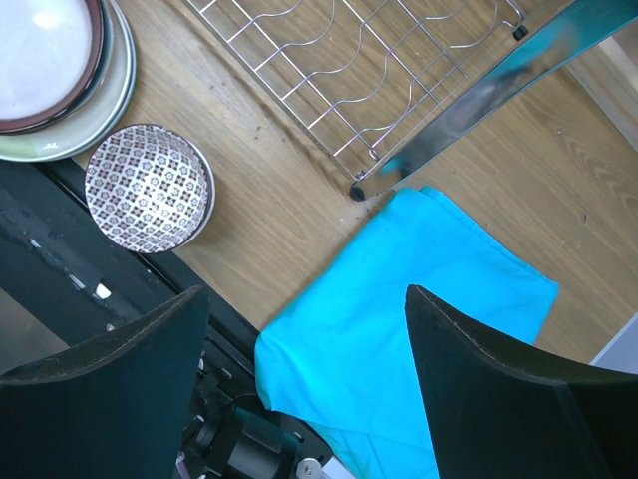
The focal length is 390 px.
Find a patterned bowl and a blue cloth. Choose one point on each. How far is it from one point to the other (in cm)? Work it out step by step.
Patterned bowl: pixel (150, 184), depth ≈ 39.8 cm
Blue cloth: pixel (335, 364), depth ≈ 41.4 cm
Gap in the image plane ≈ 26.8 cm
Depth gap = 41.4 − 39.8 = 1.6 cm
Total distance = √(gap in the image plane² + depth gap²) = √(26.8² + 1.6²) = 26.8 cm
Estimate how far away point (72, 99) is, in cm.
37.2
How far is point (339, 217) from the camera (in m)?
0.440
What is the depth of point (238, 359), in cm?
44.2
